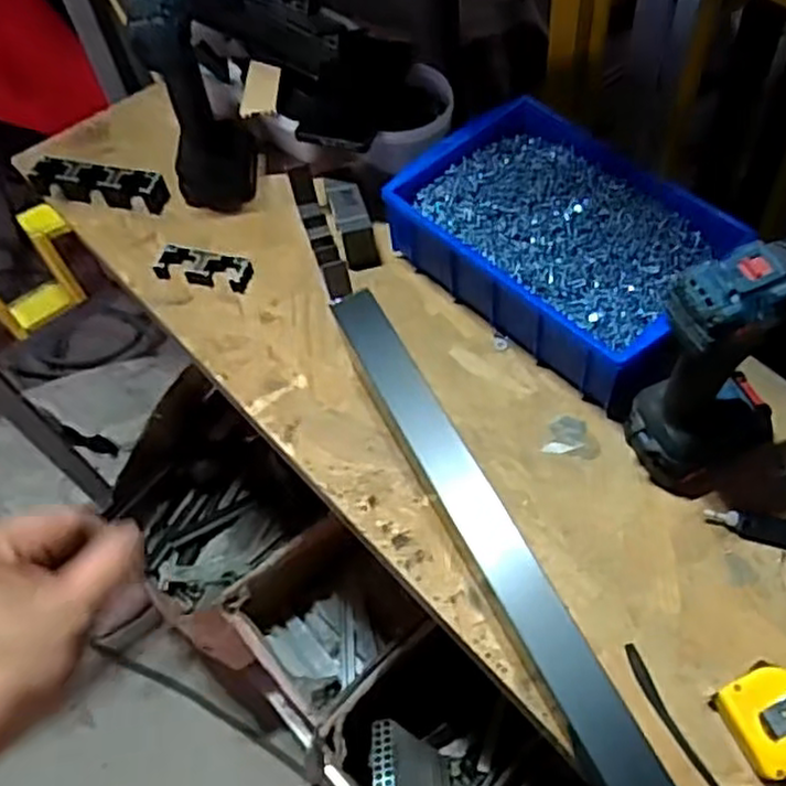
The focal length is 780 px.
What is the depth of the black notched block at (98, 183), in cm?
82.0
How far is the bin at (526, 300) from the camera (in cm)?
74.4
